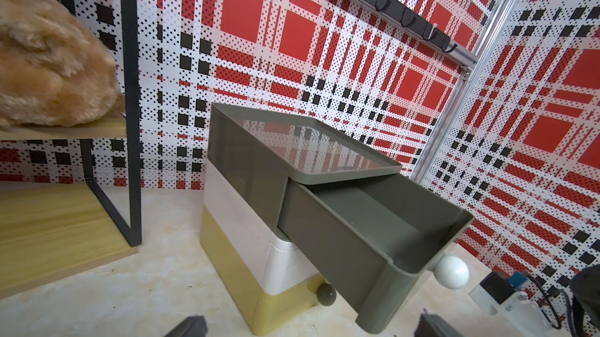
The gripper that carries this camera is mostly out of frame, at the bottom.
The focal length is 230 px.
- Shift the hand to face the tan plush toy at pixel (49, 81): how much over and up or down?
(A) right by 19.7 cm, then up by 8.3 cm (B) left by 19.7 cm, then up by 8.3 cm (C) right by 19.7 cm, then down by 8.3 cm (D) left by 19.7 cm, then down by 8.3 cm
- B
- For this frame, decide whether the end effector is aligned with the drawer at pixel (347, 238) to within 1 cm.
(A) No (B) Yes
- A
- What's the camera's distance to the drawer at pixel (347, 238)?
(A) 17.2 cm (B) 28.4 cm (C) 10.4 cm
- A
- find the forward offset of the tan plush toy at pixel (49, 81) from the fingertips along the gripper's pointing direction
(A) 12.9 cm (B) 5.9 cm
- A
